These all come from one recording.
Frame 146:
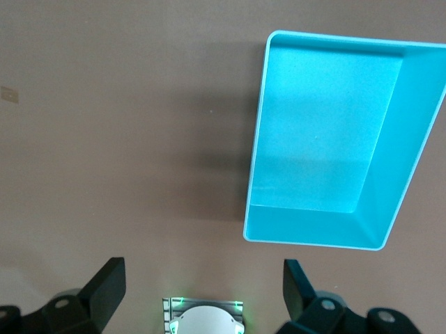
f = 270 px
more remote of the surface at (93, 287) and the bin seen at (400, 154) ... The bin seen at (400, 154)
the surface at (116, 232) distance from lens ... 22.8 inches
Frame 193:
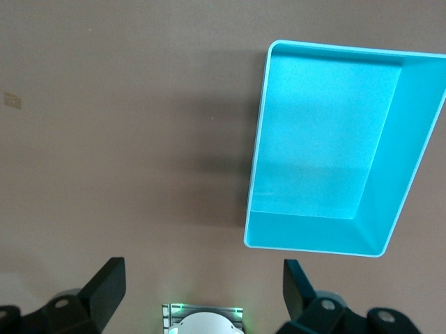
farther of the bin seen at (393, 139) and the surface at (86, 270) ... The surface at (86, 270)
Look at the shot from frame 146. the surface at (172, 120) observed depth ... 18.7 inches
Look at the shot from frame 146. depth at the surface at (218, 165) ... 20.0 inches
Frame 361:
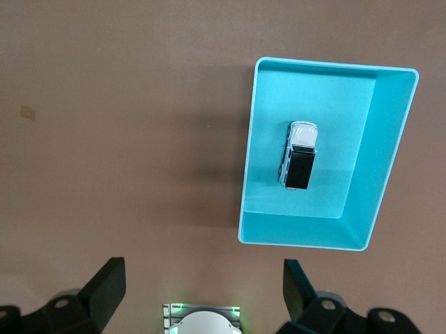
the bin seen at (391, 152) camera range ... 17.0 inches
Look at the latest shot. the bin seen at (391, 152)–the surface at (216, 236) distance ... 15.1 inches
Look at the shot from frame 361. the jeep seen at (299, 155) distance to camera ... 18.8 inches
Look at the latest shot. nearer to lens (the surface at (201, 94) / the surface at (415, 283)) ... The surface at (201, 94)
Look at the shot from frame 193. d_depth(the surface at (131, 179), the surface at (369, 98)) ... 2.8 inches
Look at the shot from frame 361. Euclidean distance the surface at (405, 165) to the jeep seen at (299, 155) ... 9.6 inches
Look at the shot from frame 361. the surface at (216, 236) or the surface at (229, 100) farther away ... The surface at (216, 236)
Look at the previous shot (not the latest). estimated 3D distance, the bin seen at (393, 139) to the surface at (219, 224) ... 13.9 inches
